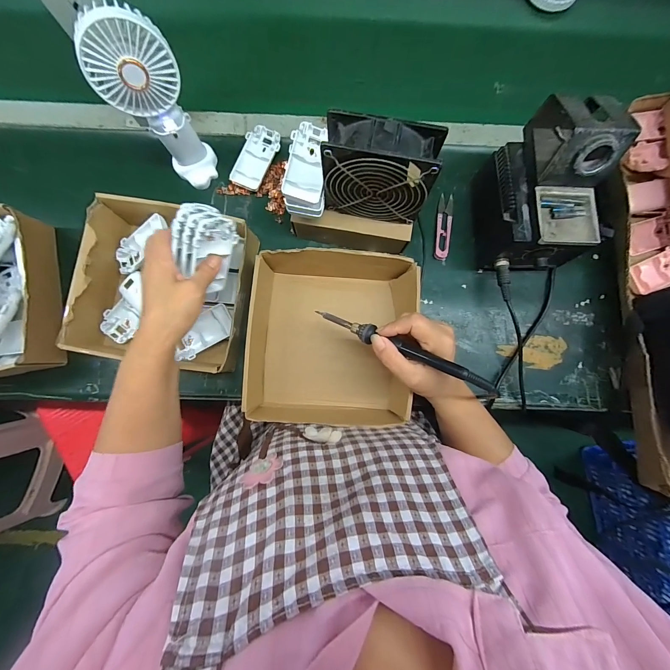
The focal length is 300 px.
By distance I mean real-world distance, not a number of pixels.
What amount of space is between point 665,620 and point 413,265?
0.347 m

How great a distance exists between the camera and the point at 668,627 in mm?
182

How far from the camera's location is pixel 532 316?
0.444 metres

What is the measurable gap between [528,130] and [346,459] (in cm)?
44.9

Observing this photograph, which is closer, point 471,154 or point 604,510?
point 471,154

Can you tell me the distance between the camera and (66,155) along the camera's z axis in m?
0.444

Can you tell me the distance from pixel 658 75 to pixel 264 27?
678 mm

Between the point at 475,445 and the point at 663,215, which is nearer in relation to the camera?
the point at 475,445

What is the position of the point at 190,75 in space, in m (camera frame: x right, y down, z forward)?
(-0.252, -0.453, 0.518)

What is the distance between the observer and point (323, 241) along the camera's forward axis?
16.97 inches

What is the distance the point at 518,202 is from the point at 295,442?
390mm

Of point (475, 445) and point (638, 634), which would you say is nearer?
point (638, 634)

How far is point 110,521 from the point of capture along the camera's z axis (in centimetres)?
27.8

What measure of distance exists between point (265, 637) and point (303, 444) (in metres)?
0.152

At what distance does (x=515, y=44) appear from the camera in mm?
552

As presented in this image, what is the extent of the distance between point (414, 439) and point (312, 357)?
18.4cm

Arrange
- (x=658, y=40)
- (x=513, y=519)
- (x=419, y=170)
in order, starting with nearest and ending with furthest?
(x=513, y=519) < (x=419, y=170) < (x=658, y=40)

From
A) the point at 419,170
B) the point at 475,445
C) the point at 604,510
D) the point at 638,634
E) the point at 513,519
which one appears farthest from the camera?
the point at 604,510

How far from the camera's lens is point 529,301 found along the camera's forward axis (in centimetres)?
44.8

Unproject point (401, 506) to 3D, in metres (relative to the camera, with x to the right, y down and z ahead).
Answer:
(0.054, 0.139, 0.241)

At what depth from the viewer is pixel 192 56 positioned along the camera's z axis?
0.508 meters

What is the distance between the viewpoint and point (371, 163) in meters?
0.300

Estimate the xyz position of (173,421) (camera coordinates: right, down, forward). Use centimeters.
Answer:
(-19.1, 10.2, 35.2)
